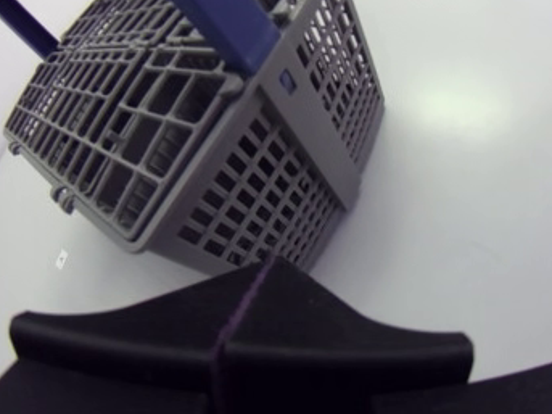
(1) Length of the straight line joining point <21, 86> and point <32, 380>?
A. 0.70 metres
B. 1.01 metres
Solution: A
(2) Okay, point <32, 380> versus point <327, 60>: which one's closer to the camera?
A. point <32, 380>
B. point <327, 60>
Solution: A
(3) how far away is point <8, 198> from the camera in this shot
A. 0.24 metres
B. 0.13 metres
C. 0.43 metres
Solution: C
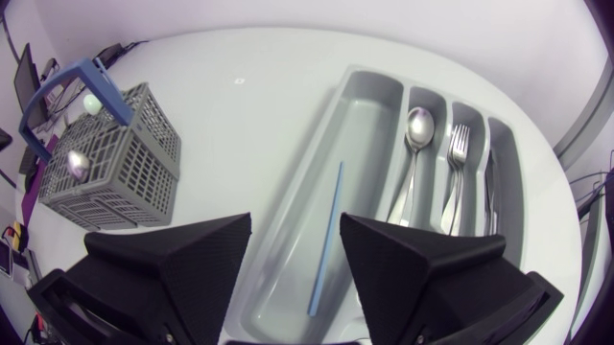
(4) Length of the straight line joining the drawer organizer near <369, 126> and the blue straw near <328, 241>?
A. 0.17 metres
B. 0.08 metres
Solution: A
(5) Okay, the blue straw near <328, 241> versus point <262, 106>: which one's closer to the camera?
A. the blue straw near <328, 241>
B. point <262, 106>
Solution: A
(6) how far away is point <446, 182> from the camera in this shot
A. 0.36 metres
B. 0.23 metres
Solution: B
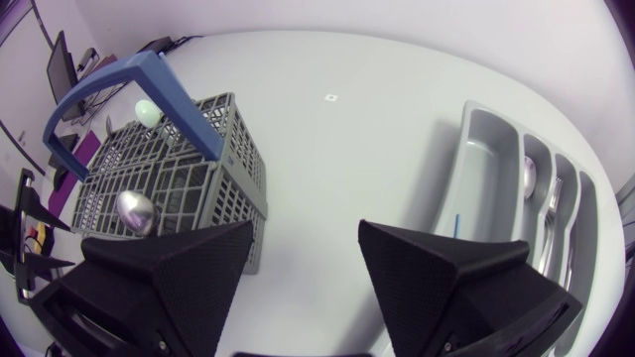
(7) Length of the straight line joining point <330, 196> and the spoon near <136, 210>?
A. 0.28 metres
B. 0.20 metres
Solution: B
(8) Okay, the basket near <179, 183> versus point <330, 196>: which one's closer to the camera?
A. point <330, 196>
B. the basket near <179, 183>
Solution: B
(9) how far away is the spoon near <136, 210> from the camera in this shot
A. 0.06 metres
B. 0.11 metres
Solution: B
